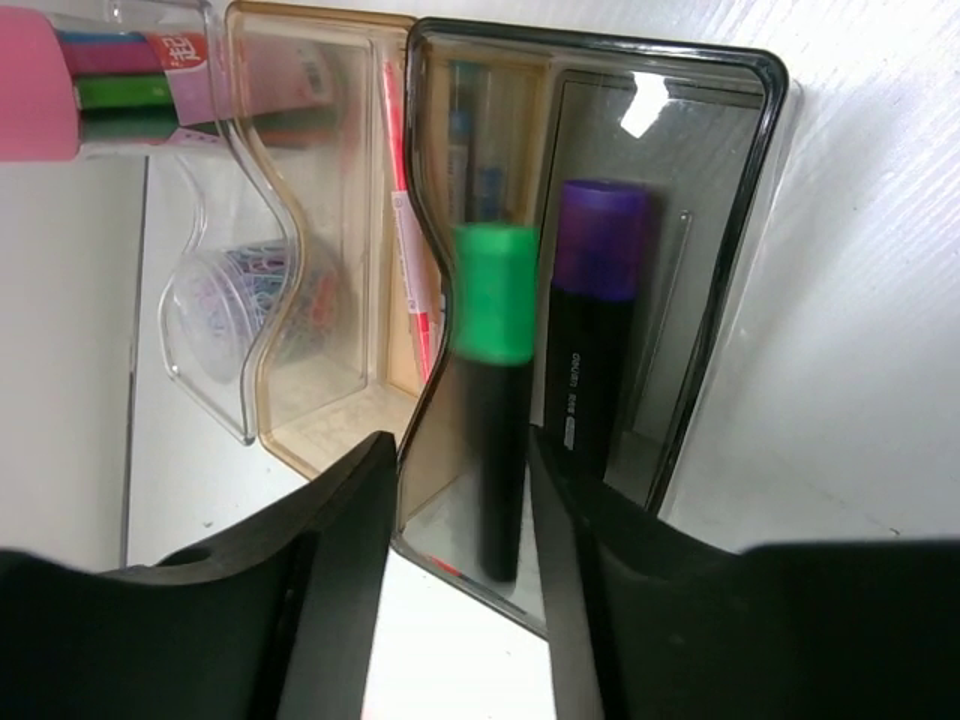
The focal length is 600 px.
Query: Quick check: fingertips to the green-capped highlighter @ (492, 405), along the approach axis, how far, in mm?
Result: 20
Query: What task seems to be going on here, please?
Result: Picking or placing markers in an organizer
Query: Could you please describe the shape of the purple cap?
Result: Roughly cylindrical
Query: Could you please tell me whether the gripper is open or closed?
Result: The gripper's jaws are partly open, with a gap between them.
